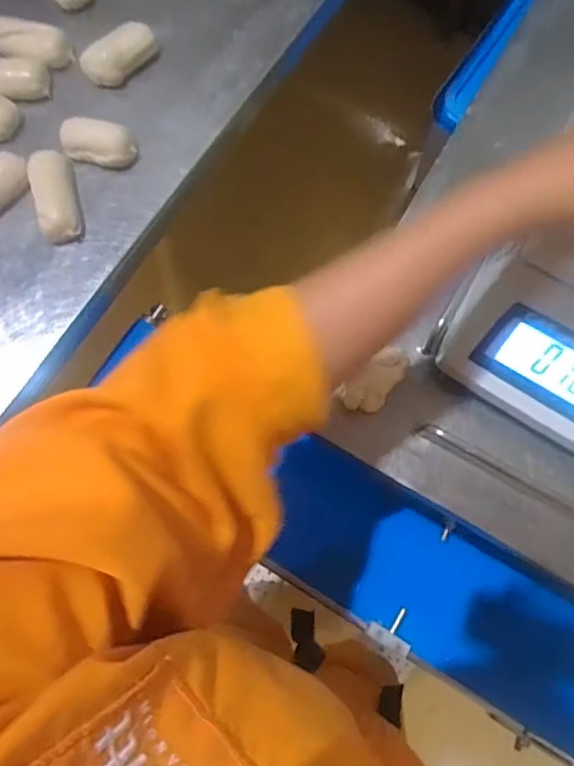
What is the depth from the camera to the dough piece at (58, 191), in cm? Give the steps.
Edges: (46, 150), (64, 243)
Real span parallel to the image plane ~ 10.3 cm
Span in pixels = sqrt((64 - 46)**2 + (243 - 150)**2) = 95 px
Focal length ~ 560 px
Distance = focal length * real span / span in pixels = 560 * 10.3 / 95 = 60.7 cm
